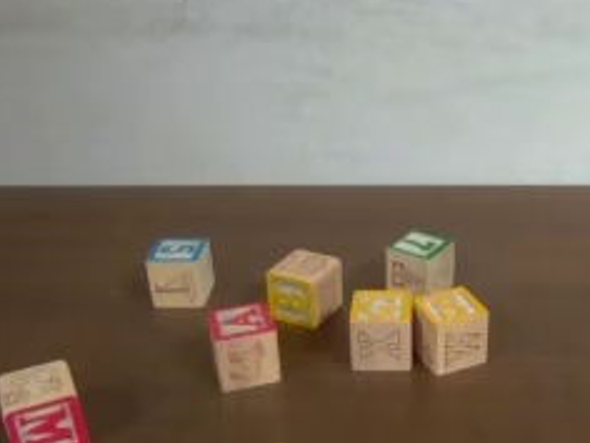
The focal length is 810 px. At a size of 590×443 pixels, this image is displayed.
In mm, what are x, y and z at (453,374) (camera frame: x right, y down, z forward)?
(81, 77, 402)

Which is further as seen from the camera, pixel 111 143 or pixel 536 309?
pixel 111 143

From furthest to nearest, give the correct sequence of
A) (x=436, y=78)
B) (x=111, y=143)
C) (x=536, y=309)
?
1. (x=111, y=143)
2. (x=436, y=78)
3. (x=536, y=309)

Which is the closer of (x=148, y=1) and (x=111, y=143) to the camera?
(x=148, y=1)

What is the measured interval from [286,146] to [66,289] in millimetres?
198

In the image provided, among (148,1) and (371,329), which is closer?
(371,329)

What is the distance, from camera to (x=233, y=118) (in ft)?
2.051

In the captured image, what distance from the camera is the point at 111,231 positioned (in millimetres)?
585

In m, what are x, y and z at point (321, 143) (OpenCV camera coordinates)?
(0.022, -0.057, 0.624)

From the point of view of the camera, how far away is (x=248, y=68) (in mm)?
607

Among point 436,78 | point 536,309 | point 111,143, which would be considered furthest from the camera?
point 111,143

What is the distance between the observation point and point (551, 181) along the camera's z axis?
2.001 ft

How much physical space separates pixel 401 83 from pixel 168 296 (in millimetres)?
235

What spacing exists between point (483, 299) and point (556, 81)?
0.654 feet

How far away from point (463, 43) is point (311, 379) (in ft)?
0.939

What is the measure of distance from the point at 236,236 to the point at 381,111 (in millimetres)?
143

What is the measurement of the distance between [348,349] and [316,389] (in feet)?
0.125

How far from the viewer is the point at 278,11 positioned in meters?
0.586

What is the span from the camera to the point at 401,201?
60.3cm

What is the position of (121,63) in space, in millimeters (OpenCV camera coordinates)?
(-120, -111, 620)

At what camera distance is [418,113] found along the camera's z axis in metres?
0.602

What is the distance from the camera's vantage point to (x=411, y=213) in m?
0.579

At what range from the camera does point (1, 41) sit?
626 millimetres
